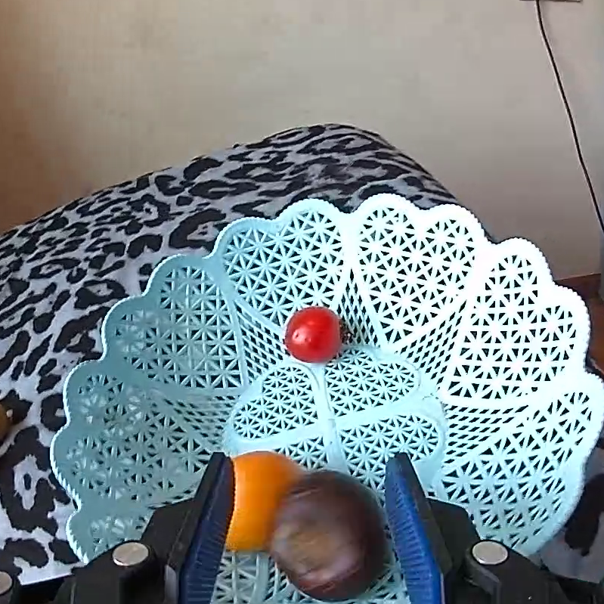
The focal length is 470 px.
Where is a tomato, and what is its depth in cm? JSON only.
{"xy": [312, 330], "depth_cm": 22.6}
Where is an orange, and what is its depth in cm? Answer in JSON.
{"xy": [262, 474], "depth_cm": 16.0}
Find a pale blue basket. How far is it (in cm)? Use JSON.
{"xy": [459, 371], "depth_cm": 20.9}
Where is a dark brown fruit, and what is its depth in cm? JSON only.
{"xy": [329, 542], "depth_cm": 12.9}
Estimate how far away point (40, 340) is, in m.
0.319
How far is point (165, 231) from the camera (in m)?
0.397
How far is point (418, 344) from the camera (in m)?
0.229
